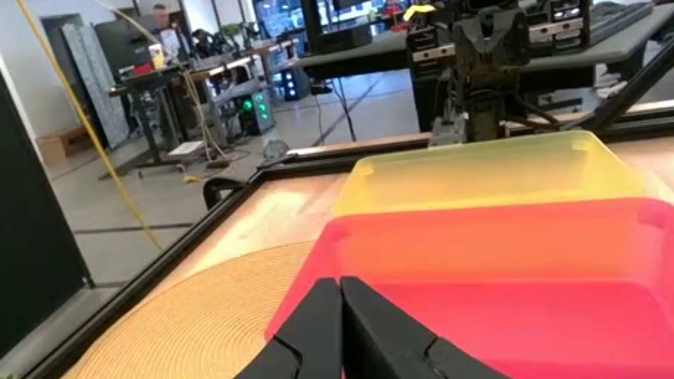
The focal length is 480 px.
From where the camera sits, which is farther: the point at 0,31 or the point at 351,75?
the point at 0,31

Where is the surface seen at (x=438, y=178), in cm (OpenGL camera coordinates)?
(11.4, 1.2, -55.8)

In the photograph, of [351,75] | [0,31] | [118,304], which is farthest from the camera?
[0,31]

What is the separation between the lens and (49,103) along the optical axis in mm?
5004

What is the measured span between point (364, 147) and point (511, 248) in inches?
18.88

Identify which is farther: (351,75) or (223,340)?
(351,75)

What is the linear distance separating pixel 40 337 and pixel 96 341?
6.745ft

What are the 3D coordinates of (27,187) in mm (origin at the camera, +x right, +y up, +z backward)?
(-1490, 12, -2141)

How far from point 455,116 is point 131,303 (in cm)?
57.3

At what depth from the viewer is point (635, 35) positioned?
995 millimetres

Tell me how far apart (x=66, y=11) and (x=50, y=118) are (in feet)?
3.817

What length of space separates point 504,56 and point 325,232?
0.267m

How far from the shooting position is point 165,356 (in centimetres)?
41.0

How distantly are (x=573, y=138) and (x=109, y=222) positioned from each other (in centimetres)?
356.4

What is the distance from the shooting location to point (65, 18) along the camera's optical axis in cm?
465.1

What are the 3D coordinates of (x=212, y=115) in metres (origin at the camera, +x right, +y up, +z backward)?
(-1.214, 0.714, -4.530)

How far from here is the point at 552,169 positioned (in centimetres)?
52.2

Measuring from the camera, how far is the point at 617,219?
0.384m

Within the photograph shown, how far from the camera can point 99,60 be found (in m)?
4.725

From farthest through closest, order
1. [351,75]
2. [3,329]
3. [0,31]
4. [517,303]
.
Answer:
[0,31]
[3,329]
[351,75]
[517,303]

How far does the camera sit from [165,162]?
451.4cm

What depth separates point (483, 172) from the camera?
54.4cm

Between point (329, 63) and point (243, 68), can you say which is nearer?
point (329, 63)
